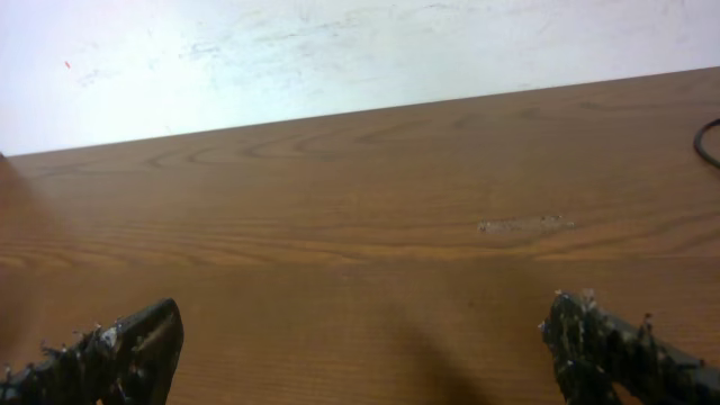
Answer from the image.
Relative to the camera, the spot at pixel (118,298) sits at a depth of 14.6 inches.
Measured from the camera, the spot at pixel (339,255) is 13.9 inches away.
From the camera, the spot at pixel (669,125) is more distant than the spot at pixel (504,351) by 6.3 inches.
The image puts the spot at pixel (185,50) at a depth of 23.9 inches.
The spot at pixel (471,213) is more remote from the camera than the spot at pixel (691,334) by 5.2 inches.
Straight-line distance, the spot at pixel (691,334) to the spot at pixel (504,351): 4.5 inches.
